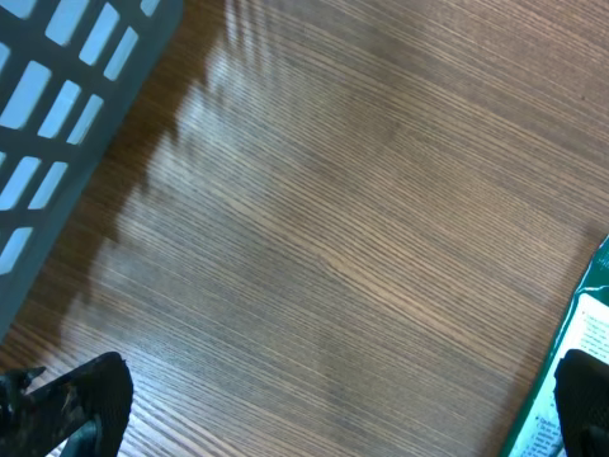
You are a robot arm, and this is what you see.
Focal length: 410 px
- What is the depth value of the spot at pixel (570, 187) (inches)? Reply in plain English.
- Maybe 9.4 in.
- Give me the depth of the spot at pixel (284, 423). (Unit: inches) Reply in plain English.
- Its depth is about 10.0 in.
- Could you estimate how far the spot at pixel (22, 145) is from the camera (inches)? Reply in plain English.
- Depth: 7.0 in.
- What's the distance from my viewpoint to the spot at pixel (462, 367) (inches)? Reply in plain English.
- Roughly 9.6 in.
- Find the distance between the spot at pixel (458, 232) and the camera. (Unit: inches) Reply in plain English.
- Maybe 9.7 in.
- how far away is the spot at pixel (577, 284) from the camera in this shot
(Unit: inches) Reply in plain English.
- Roughly 9.4 in from the viewpoint.
